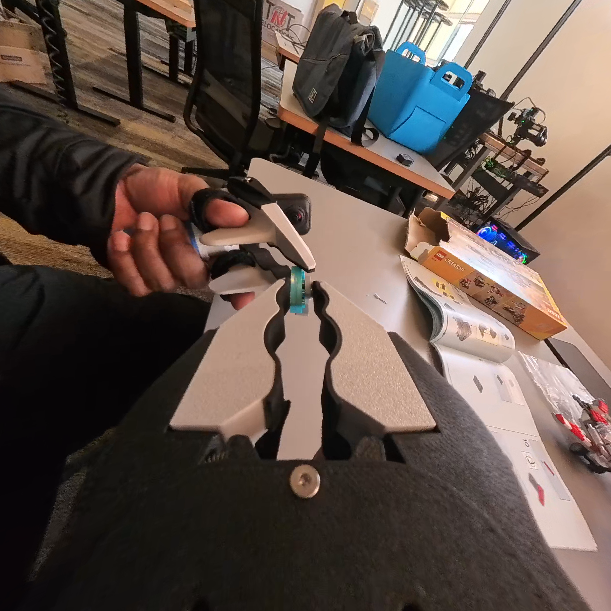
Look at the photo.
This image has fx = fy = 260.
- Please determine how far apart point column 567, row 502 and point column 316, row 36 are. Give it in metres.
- About 1.35 meters.
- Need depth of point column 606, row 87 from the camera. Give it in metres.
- 2.27 meters, roughly.
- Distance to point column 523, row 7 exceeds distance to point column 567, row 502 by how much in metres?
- Looks like 2.84 meters.
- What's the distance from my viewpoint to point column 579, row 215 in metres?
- Point column 579, row 215 sits about 2.31 meters away.
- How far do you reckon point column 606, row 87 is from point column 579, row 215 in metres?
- Around 1.14 meters.
